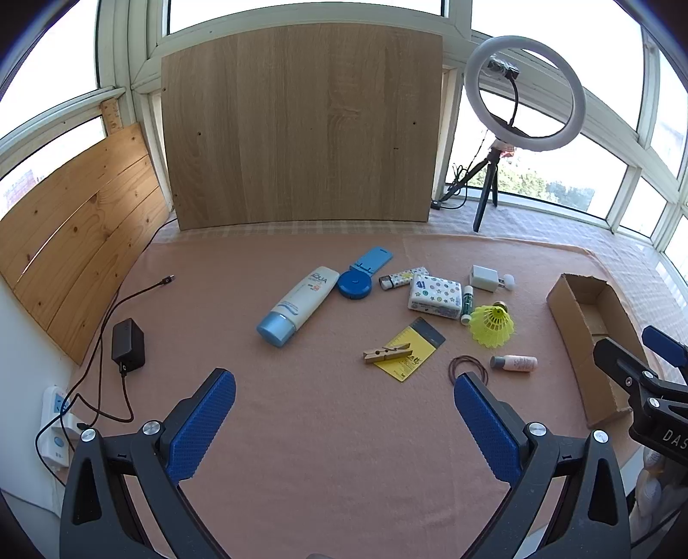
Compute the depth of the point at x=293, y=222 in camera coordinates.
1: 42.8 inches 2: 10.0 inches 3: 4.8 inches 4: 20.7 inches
4
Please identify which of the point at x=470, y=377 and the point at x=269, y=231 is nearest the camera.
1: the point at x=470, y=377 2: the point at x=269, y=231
1
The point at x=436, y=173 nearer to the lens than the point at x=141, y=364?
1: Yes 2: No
2
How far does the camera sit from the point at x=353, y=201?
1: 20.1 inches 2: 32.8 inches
1
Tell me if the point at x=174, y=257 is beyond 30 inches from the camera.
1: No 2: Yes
1
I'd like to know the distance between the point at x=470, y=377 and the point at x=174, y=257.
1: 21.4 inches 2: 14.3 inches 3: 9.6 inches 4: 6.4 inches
1
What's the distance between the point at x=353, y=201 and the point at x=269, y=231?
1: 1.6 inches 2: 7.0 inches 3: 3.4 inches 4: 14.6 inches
2
